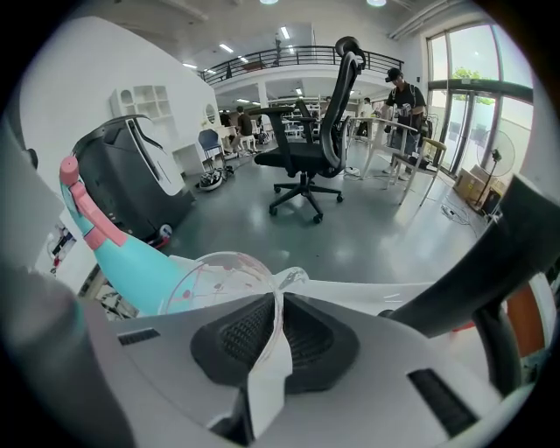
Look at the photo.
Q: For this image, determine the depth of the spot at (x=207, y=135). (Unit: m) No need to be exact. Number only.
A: 2.33
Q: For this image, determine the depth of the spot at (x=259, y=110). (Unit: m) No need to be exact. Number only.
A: 0.52
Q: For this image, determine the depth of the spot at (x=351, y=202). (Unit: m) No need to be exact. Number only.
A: 1.08
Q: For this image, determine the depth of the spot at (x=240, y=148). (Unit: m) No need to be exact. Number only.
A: 3.44
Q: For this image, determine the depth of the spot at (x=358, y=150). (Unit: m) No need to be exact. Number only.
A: 2.64
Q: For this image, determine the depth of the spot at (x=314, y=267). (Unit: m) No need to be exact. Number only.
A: 0.67
